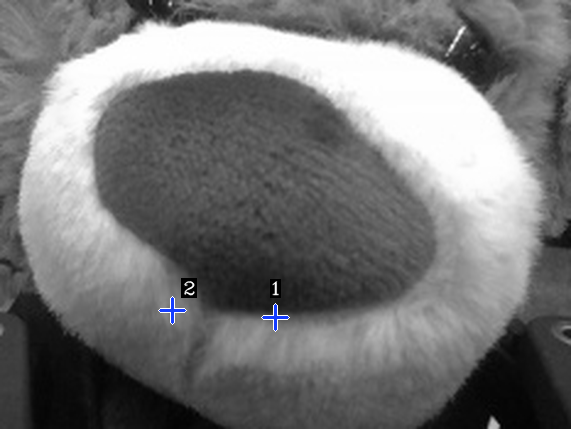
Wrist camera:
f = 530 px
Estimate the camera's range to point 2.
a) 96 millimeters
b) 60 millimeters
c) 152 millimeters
b)
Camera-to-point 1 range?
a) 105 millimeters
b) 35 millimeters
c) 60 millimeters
c)
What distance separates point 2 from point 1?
12 millimeters
